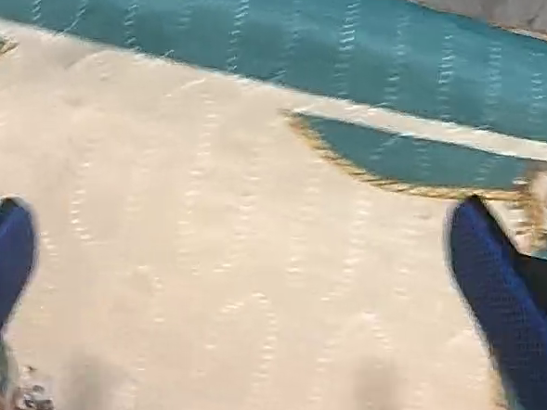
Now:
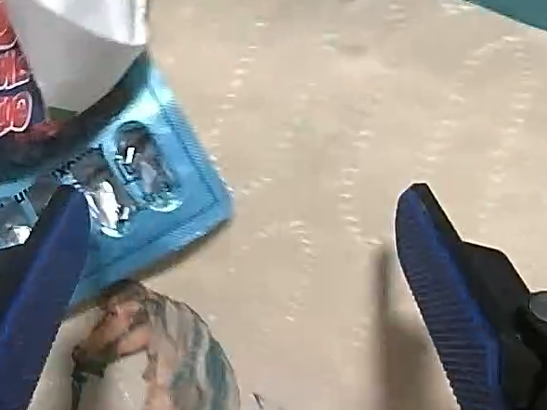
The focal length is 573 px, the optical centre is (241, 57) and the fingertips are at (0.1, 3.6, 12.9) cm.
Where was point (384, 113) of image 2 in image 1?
[101, 148]
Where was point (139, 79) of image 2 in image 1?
out of view
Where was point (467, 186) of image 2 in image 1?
[171, 199]
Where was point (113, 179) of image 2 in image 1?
out of view
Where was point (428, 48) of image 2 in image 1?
[131, 95]
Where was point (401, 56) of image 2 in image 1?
[111, 103]
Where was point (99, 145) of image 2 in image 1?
out of view
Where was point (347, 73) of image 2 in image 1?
[72, 119]
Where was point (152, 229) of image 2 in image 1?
out of view
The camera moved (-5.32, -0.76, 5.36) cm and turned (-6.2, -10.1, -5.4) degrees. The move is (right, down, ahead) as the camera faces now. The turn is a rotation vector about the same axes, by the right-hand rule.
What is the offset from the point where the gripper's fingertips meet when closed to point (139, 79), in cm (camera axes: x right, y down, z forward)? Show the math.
Same point in image 1: out of view, so can't triangulate
Depth by eye: about 14.3 cm
Right of the camera = (x - centre x) * depth / focal length = (139 - 241) * 14.3 / 573 = -2.5 cm
Down from the camera = (y - centre y) * depth / focal length = (79 - 57) * 14.3 / 573 = 0.5 cm
Offset = (right, down, depth) - fingertips = (-2.5, 0.5, 14.3) - (0.1, 3.6, 12.9) = (-2.6, -3.1, 1.4) cm
If I closed now, would that point be between the fingertips? no
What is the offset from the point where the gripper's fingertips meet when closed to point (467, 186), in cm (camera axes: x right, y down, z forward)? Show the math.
Same point in image 1: (171, 199)
Lens distortion: too large to triangulate
Depth by eye: about 13.7 cm
Right of the camera: about 5.8 cm
Down from the camera: about 3.3 cm
Offset = (right, down, depth) - fingertips = (5.8, 3.3, 13.7) - (0.1, 3.6, 12.9) = (5.7, -0.3, 0.8) cm
If I closed now, would that point be between the fingertips? no
